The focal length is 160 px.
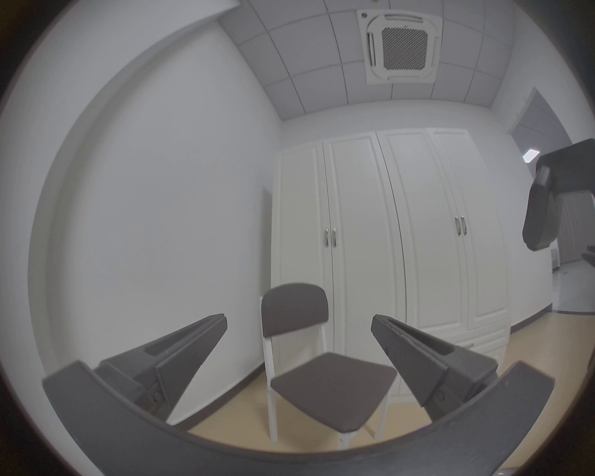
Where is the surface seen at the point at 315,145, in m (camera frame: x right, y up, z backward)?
(0.141, 0.696, -1.094)

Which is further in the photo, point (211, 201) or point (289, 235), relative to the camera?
point (289, 235)

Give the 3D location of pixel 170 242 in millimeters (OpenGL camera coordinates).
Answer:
(-575, -17, -612)

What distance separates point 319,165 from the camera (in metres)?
1.053

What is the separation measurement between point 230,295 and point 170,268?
43.1 cm

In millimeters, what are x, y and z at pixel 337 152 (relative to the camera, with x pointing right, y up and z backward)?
(284, 610, -1025)

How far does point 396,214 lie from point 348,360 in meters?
0.800

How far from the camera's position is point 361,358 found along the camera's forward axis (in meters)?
0.730

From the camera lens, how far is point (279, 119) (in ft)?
6.372

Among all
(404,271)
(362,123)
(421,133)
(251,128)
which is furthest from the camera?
(362,123)

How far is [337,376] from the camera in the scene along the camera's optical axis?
48.6 cm

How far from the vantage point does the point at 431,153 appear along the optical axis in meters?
0.792

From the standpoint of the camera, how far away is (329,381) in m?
0.460

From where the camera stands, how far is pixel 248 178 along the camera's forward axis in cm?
123.6

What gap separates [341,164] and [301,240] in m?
0.579

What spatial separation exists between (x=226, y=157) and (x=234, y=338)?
122.2 cm

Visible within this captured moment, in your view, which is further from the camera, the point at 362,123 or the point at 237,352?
the point at 362,123

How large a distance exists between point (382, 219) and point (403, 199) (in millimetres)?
180

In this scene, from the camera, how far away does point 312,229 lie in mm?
983

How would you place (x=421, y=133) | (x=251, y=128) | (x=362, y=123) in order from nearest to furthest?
(x=421, y=133)
(x=251, y=128)
(x=362, y=123)

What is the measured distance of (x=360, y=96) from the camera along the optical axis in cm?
156.8

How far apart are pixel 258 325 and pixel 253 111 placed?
198.0 centimetres

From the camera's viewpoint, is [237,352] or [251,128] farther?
[251,128]
